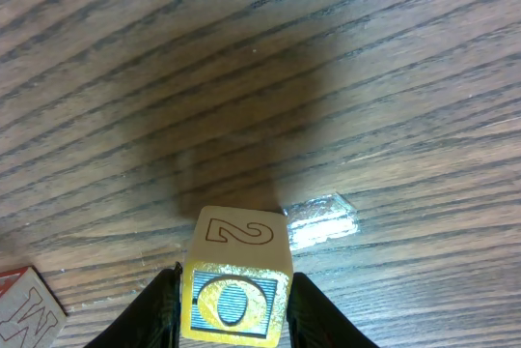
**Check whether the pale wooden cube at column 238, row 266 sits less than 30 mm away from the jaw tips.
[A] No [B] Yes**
B

